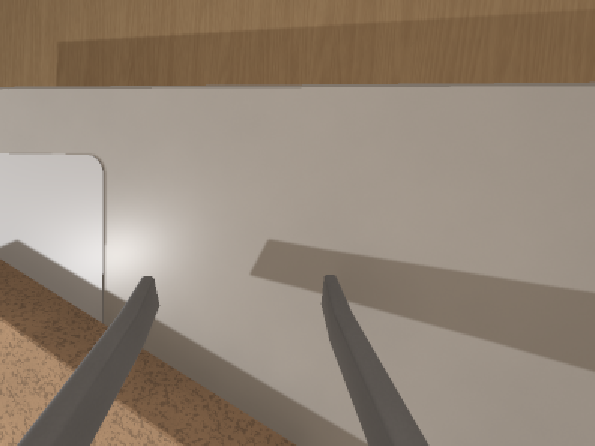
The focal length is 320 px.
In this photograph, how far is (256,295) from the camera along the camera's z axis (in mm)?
164

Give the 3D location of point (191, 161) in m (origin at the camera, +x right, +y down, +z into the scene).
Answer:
(-0.057, -0.032, 0.163)

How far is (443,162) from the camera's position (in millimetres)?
139

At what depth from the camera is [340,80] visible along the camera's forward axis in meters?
0.797

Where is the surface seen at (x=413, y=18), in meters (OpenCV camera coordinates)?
(0.271, -0.481, 0.747)

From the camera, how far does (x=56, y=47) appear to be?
38.13 inches

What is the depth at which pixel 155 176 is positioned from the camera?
16.9cm

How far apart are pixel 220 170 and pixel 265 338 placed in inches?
3.49

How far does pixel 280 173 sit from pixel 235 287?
0.208 ft

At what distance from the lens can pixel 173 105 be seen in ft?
0.531

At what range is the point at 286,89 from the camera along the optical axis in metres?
0.149

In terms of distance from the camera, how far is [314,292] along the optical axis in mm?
157

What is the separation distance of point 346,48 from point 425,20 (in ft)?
0.610
